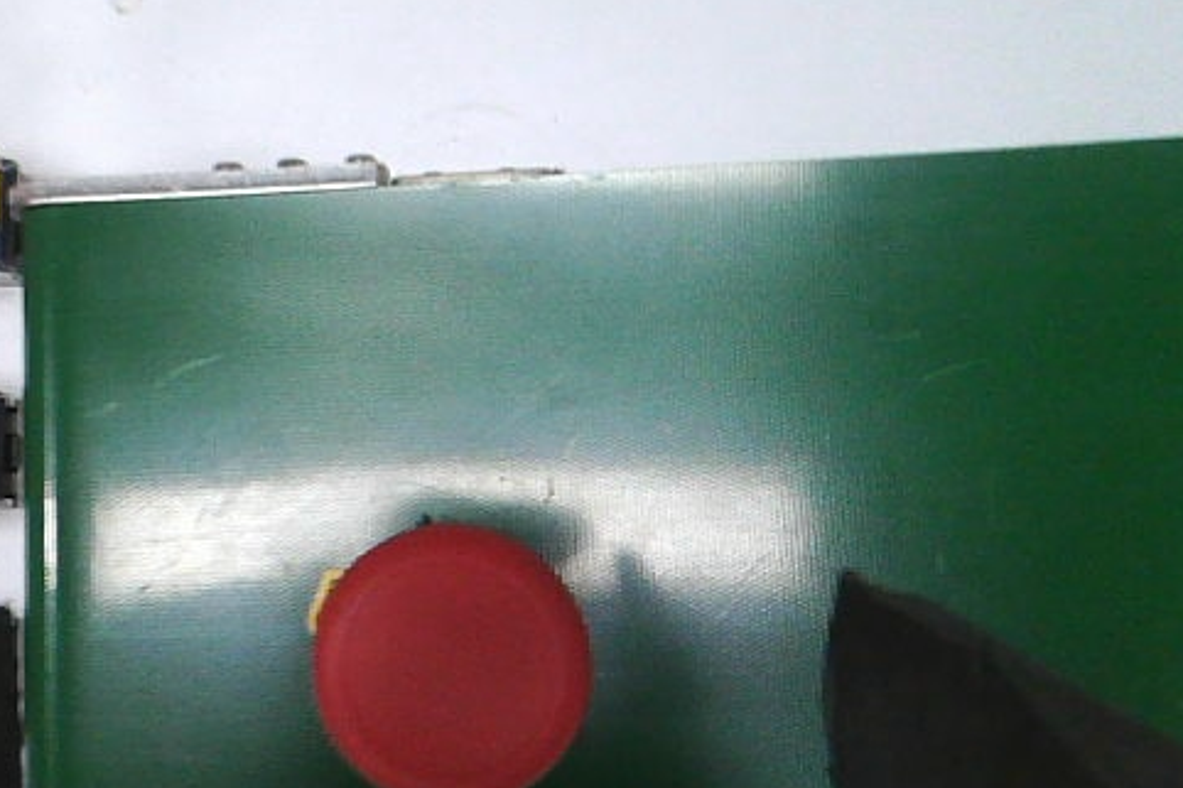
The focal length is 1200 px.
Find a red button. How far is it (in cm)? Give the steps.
Pixel: (452, 646)
Endpoints: (315, 666), (590, 666)
Apparent span = 590 − 315 = 275 px
Physical span ≈ 3.9 cm
Distance from the camera = focal length × physical span ÷ apparent span = 1200 × 3.9 ÷ 275 = 17.0 cm
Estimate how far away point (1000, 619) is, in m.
0.225
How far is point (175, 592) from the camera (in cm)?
23.8
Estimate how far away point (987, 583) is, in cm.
22.6
